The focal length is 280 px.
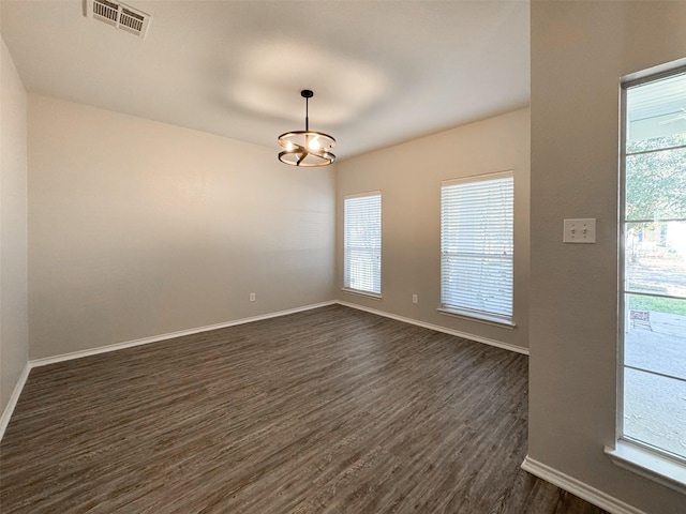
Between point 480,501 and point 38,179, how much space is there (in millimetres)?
4549

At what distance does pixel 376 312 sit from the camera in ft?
16.1

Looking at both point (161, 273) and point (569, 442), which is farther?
point (161, 273)

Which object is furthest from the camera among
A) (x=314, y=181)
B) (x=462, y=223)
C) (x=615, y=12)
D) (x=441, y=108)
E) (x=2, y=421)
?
(x=314, y=181)

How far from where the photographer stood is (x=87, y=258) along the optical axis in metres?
3.18

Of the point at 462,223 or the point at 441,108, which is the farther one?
the point at 462,223

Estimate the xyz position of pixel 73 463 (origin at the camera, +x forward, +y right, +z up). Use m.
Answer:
(1.66, -1.58, -1.21)

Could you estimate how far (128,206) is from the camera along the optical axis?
3.42 m

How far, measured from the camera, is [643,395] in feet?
4.40

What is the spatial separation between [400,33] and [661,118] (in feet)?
5.25

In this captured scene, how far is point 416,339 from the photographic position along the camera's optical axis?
366 centimetres

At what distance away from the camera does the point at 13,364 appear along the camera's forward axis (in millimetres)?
2314

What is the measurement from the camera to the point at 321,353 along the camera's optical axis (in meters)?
3.24

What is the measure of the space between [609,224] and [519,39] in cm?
161

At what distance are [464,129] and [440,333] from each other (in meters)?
2.72

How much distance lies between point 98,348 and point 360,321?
332 cm

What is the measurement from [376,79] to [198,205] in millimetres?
2832

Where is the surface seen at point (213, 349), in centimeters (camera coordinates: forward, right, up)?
(336, -153, -110)

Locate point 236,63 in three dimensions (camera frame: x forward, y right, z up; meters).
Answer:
(2.37, -0.89, 1.62)

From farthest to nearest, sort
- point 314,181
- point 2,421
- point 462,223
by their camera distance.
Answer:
1. point 314,181
2. point 462,223
3. point 2,421

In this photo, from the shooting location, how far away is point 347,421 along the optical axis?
2035mm

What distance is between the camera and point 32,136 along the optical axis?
2.87 metres

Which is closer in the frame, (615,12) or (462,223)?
(615,12)
